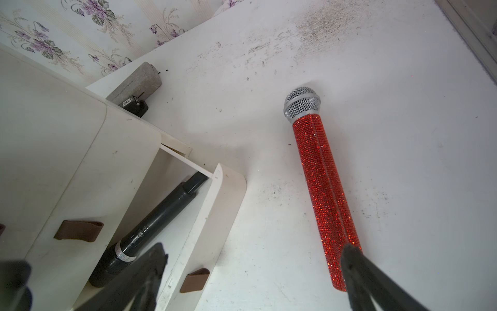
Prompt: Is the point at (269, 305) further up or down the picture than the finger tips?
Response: down

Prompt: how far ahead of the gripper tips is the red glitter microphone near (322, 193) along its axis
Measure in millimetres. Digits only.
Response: 100

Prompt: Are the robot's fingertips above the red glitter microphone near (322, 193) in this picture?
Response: no

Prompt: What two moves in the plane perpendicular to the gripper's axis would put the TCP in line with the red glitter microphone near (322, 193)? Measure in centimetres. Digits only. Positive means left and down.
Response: -8.3, 4.0

